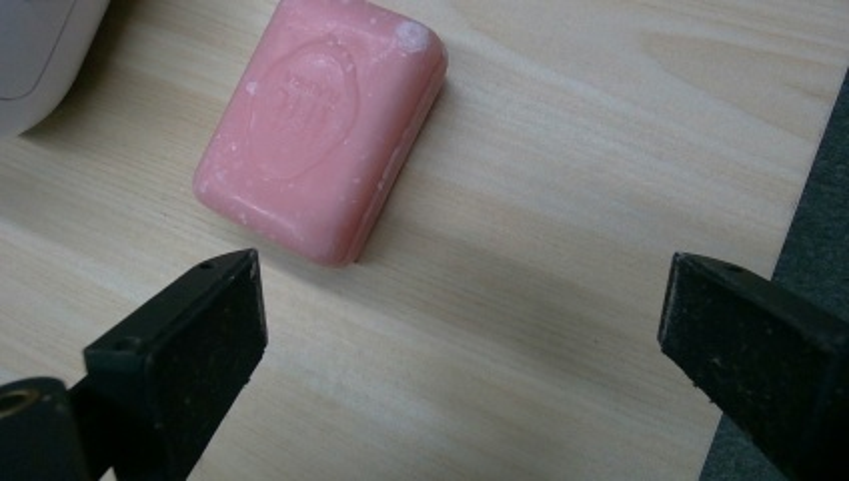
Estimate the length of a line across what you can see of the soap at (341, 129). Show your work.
Actual span ≈ 5.6 cm
Endpoints: (240, 79), (403, 160)
Span in pixels = √((403 - 240)² + (160 - 79)²) = 182 px
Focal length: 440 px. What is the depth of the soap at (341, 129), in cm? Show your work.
Distance = focal length × actual span / span in pixels = 440 × 5.6 / 182 = 13.5 cm
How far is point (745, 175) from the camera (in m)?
0.134
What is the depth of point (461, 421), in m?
0.142
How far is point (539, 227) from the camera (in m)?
0.143
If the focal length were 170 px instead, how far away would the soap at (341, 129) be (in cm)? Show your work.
Distance = focal length × actual span / span in pixels = 170 × 5.6 / 182 = 5.2 cm
